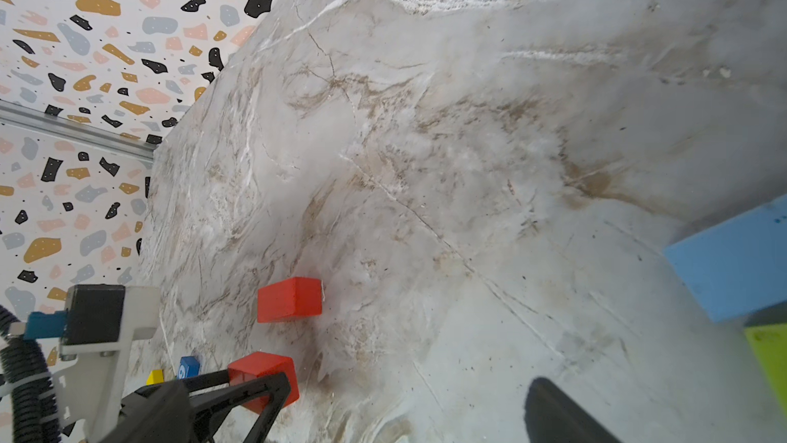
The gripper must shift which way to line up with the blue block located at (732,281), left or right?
right

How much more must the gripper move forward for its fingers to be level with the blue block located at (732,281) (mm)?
37

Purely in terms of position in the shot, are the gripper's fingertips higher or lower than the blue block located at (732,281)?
lower

